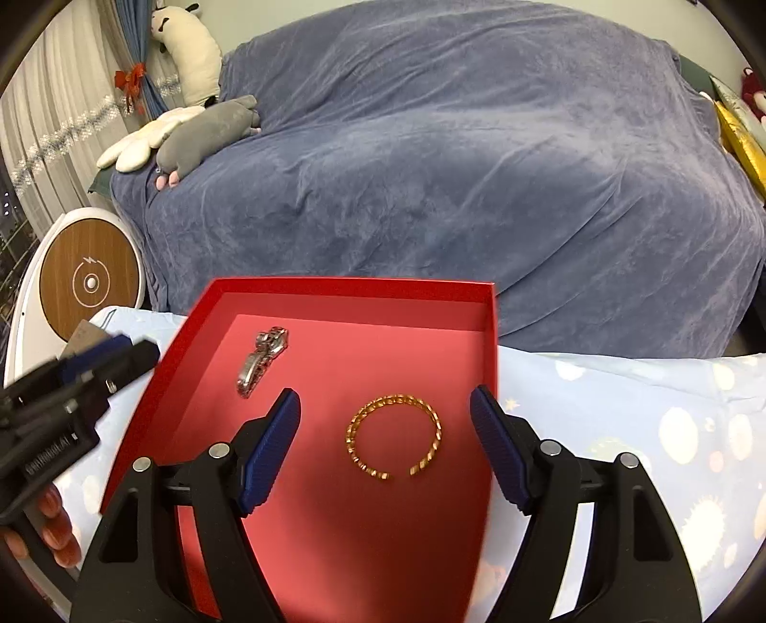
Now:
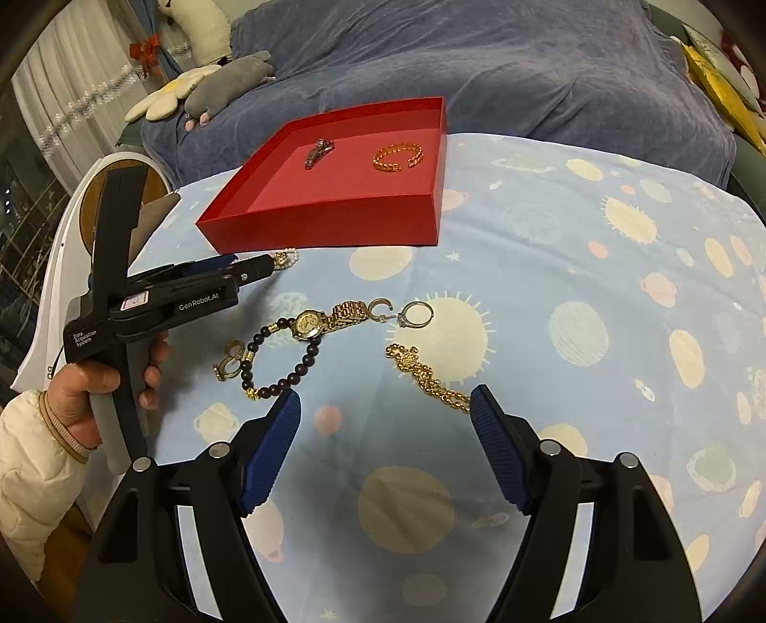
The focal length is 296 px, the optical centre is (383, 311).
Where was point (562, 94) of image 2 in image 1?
[611, 188]
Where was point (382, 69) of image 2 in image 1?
[381, 138]
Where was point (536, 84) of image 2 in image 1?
[583, 174]
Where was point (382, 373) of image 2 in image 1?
out of view
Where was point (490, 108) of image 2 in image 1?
[521, 206]
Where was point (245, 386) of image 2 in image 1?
out of view
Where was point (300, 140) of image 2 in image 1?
[239, 306]
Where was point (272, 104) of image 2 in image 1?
[243, 175]
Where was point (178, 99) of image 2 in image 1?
[151, 149]
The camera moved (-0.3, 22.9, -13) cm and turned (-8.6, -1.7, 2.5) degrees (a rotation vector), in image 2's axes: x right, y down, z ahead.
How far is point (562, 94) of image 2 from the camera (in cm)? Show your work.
In image 1: (611, 188)
Lens distortion: too large to triangulate
Depth by eye ≈ 49.0 cm
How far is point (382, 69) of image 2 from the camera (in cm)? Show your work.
In image 1: (381, 138)
Lens distortion: too large to triangulate
Depth by eye ≈ 63.0 cm
